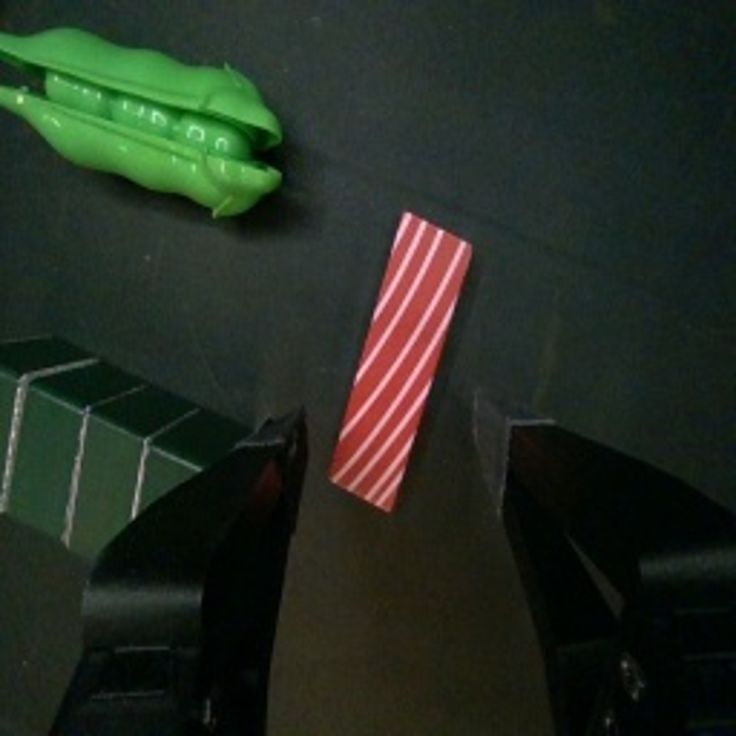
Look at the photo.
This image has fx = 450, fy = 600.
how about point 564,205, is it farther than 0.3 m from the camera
no
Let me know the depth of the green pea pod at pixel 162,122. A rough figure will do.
about 0.13 m
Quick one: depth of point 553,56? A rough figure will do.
about 0.14 m
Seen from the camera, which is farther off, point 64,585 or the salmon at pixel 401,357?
point 64,585
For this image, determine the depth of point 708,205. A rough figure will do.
about 0.14 m
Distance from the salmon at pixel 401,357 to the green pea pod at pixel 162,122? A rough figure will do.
about 0.09 m
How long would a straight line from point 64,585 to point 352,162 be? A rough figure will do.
about 0.17 m
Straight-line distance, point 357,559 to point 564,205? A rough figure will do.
about 0.11 m
